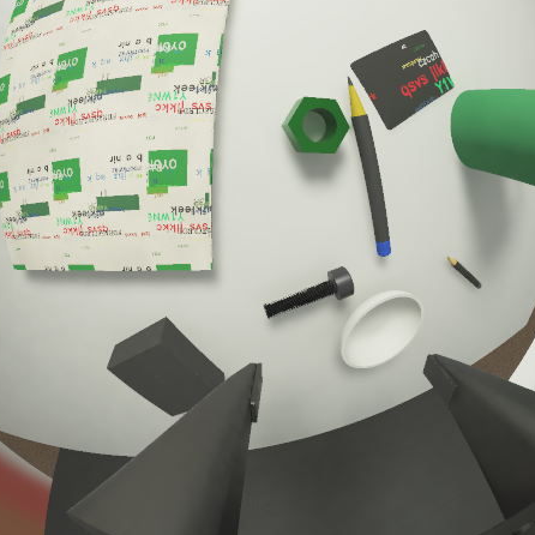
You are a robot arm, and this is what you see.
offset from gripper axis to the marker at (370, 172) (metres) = right 0.026, up 0.093
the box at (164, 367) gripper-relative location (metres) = left 0.116, down 0.040, forward 0.048
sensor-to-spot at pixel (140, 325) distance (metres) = 0.170
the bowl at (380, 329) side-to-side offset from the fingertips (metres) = right 0.062
